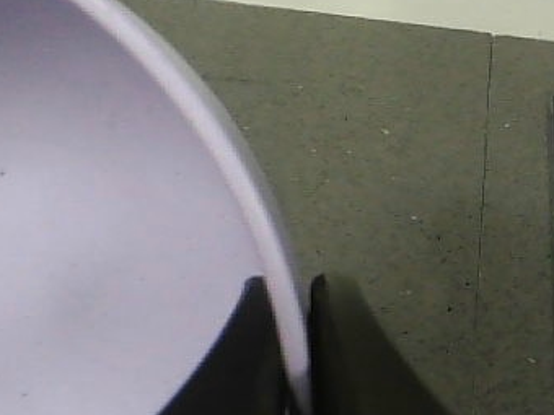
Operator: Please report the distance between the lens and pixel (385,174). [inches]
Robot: roughly 27.8 inches
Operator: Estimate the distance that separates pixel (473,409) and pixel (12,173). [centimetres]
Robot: roughly 44.6 centimetres
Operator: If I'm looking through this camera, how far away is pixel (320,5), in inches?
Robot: roughly 35.3 inches
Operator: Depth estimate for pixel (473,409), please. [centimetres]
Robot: roughly 54.5 centimetres
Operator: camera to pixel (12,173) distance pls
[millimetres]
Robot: roughly 162 millimetres
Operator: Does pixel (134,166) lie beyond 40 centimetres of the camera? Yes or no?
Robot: no
